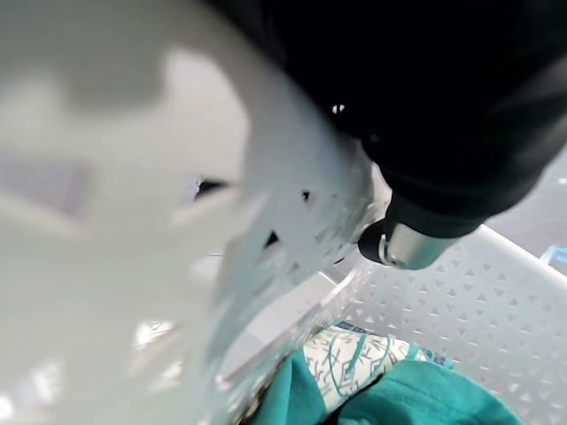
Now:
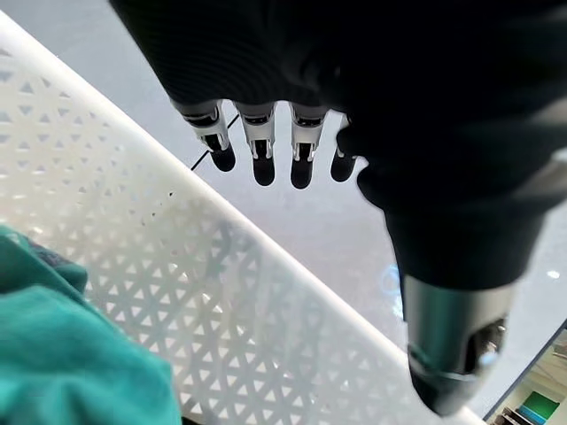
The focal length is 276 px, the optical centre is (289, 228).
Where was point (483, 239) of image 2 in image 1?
on the gripper
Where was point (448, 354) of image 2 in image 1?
on the gripper
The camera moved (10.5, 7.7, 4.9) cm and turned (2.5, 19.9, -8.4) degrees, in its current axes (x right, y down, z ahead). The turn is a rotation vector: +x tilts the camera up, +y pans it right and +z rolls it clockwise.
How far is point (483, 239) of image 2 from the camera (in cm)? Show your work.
In image 1: it moves with the camera, so can't triangulate
Estimated depth ≈ 6.0 cm
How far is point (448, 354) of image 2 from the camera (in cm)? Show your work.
In image 1: it moves with the camera, so can't triangulate
Estimated depth ≈ 8.6 cm
